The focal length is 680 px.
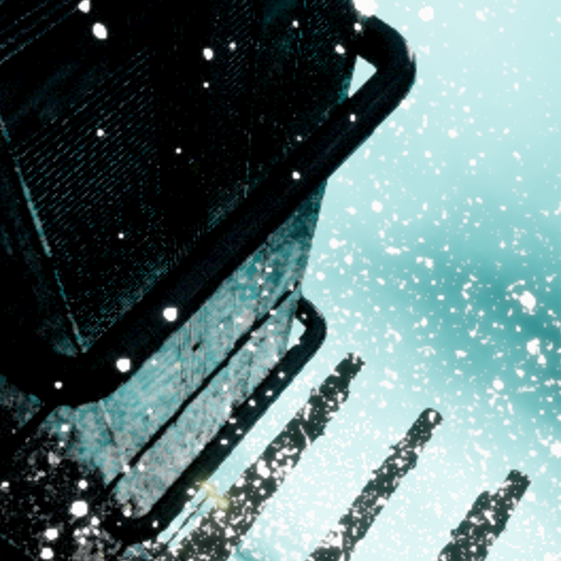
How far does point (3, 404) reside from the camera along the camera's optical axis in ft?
44.2

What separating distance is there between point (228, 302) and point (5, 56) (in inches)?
521

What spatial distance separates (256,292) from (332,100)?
7.25 metres

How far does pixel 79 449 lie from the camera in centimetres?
1815

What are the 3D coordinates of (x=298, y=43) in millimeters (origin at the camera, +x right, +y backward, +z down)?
(369, -15833, -4888)

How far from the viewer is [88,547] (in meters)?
24.1

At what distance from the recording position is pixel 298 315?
29.8 metres

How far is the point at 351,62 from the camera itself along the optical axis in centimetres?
1862

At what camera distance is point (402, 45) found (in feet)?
59.6

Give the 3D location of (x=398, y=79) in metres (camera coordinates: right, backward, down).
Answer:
(2.83, -17.61, -4.63)

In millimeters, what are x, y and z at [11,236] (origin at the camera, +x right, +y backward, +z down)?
(-4240, -11004, -587)

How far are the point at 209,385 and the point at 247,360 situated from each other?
4199 mm

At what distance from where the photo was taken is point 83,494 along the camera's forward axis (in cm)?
2046

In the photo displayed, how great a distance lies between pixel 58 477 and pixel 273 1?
1271 centimetres

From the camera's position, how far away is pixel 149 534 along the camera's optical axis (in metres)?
23.9

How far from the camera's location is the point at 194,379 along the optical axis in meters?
23.3
